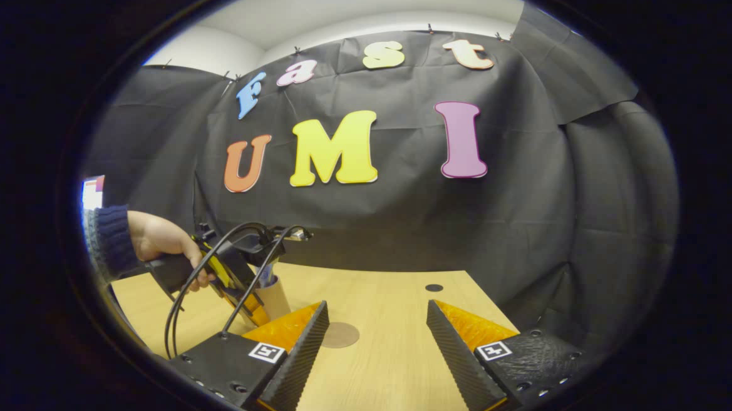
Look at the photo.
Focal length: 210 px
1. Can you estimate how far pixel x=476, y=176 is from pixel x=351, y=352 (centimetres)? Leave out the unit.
62.9
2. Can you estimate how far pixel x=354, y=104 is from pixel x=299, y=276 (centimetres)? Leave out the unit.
77.2
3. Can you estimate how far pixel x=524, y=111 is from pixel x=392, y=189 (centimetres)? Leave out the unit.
64.3
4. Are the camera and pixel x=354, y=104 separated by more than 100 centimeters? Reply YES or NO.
NO
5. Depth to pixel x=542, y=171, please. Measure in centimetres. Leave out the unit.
48.9
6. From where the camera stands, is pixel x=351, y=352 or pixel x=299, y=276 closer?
pixel x=351, y=352
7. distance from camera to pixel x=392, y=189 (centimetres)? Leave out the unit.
65.6
